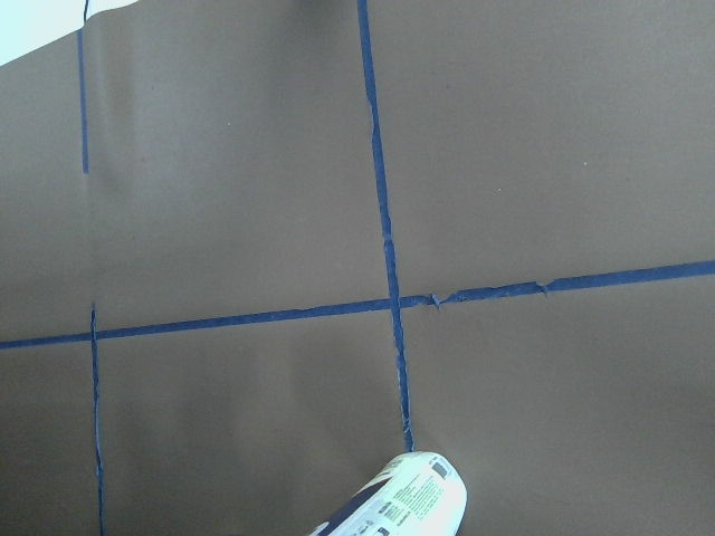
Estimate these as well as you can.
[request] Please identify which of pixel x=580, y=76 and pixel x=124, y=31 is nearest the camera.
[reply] Pixel x=580, y=76
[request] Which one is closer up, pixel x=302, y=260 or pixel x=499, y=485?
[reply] Pixel x=499, y=485
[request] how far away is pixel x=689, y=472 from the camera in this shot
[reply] Roughly 37.3 cm
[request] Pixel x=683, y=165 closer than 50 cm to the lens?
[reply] Yes
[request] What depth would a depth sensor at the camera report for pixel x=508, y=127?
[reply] Roughly 43.9 cm
